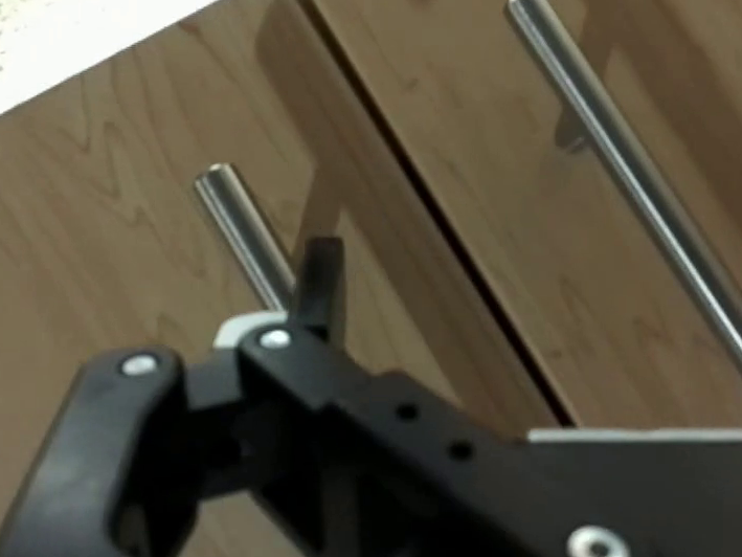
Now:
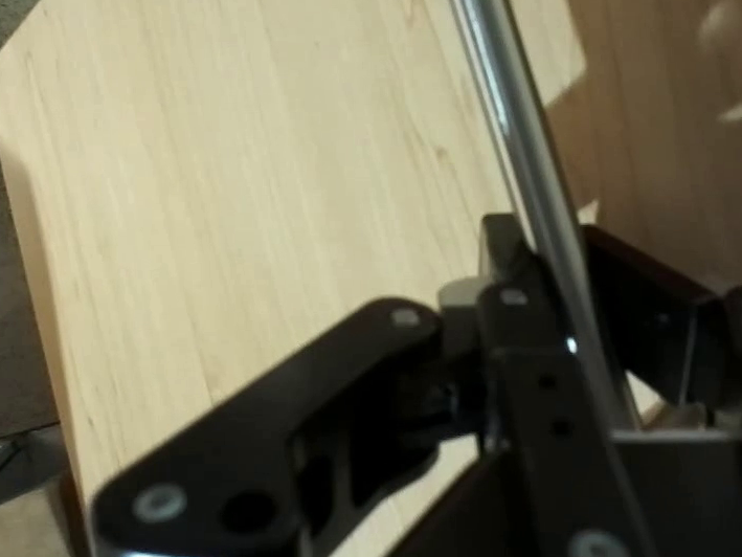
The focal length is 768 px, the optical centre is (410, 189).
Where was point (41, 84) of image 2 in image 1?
out of view
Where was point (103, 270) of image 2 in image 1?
out of view
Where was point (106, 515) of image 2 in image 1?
on the gripper
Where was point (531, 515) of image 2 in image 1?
on the gripper
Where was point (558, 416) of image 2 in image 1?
on the gripper
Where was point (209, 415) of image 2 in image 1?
on the gripper
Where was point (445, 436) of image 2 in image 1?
on the gripper
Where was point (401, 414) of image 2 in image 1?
on the gripper
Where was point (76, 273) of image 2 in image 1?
out of view
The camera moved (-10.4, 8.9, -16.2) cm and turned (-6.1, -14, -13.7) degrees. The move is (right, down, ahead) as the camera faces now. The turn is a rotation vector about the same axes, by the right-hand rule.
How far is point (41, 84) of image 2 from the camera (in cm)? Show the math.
Match in image 1: out of view, so can't triangulate
Depth by eye ~ 41.0 cm
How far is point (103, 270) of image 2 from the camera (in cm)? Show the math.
Match in image 1: out of view, so can't triangulate
Depth by eye ~ 39.7 cm
